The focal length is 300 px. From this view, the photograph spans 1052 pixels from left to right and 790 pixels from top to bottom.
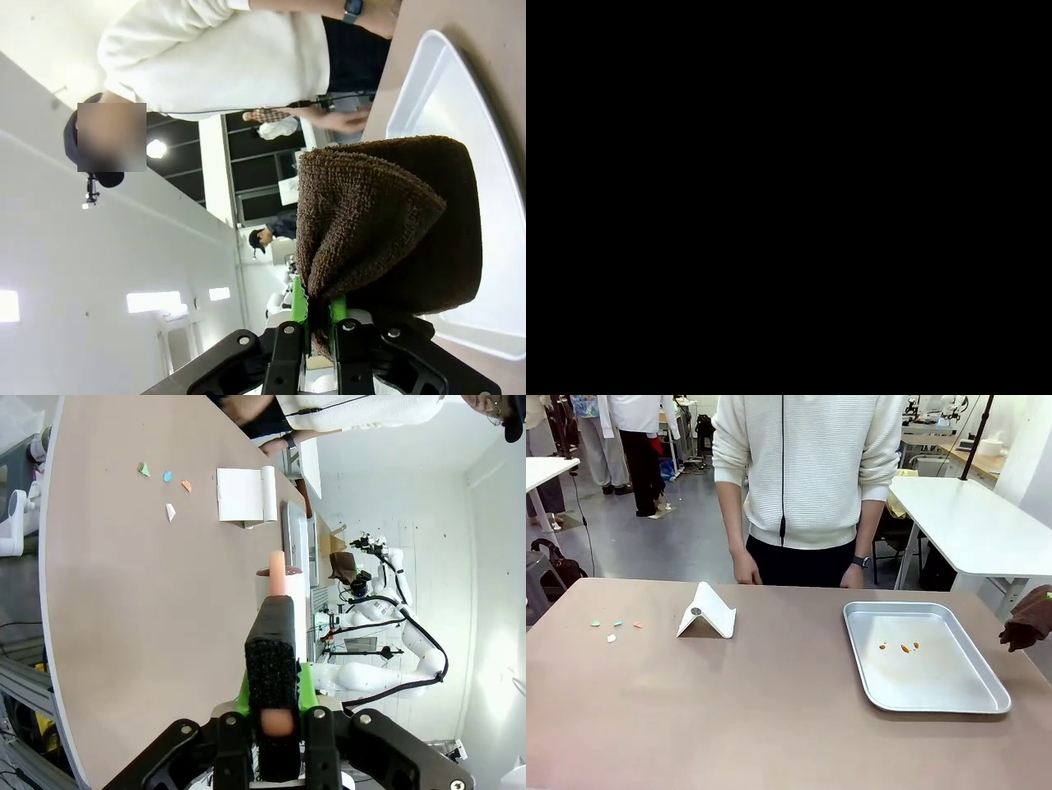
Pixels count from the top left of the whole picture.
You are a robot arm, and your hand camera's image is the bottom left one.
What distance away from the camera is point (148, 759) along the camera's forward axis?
0.082m

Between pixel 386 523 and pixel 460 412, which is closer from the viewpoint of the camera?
pixel 460 412

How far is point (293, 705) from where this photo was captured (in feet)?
0.348

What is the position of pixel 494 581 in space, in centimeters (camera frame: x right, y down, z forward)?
(273.7, -31.8, 287.1)

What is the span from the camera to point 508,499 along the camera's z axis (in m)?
2.333

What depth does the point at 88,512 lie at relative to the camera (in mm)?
254

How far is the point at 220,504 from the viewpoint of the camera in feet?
1.722

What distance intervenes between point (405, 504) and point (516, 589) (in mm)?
1955

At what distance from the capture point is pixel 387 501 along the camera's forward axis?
378.1 cm

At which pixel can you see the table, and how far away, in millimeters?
[123,600], 309 millimeters

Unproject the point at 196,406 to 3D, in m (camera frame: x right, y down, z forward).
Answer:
(-0.127, -0.354, 0.431)

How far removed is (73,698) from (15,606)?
86.5cm

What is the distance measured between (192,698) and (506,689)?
350.8 centimetres

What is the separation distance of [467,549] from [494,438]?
5.308 feet

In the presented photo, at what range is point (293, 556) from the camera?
105.9cm

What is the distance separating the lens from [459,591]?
11.542 ft

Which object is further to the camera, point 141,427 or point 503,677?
point 503,677

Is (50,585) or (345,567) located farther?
(345,567)
